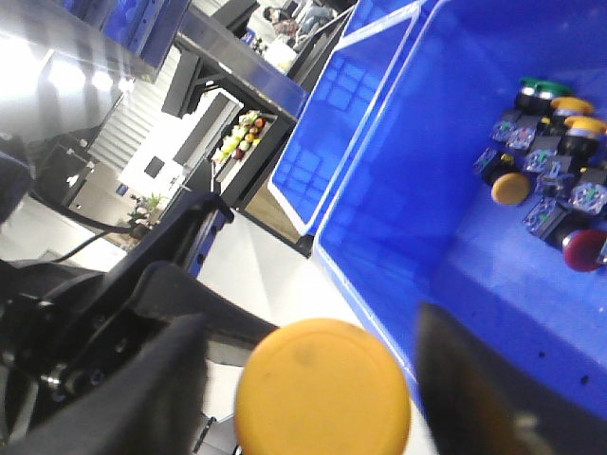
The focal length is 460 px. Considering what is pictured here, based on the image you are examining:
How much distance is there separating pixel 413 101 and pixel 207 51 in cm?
55.2

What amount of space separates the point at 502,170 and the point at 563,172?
4.08 inches

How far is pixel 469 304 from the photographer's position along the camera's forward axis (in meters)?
0.509

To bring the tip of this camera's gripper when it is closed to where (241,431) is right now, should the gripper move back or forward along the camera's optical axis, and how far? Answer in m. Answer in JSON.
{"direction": "back", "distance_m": 0.024}

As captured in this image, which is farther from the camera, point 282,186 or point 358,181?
point 282,186

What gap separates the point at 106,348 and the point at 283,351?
0.359 feet

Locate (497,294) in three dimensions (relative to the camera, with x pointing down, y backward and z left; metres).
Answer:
(0.079, -0.479, -0.195)

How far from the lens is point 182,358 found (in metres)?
0.096

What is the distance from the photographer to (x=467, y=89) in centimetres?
54.4

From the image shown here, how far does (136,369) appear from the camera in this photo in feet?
0.286

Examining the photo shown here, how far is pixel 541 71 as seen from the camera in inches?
20.81

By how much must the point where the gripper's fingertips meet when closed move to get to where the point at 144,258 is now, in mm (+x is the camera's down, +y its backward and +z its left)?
(-15, -77, 69)

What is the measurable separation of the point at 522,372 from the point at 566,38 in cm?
49.7

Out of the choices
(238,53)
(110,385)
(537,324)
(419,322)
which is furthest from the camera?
(238,53)

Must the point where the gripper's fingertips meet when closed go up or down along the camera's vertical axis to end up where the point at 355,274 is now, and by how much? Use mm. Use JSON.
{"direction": "down", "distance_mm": 26}

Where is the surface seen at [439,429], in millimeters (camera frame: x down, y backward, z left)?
(46, -101, -29)

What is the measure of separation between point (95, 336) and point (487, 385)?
5.81 inches

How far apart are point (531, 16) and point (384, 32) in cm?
25.6

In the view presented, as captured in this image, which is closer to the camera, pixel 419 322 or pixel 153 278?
pixel 419 322

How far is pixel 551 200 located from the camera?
0.426 m

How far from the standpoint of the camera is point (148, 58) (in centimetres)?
84.5

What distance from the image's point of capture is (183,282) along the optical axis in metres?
0.178

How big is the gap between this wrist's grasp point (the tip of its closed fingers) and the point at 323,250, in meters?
0.401

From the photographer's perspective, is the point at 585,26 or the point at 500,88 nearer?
the point at 585,26

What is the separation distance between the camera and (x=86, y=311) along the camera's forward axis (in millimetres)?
173

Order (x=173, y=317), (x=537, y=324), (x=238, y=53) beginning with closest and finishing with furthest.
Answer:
(x=173, y=317)
(x=537, y=324)
(x=238, y=53)

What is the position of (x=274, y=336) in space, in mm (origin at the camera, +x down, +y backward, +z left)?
(27, -105, 7)
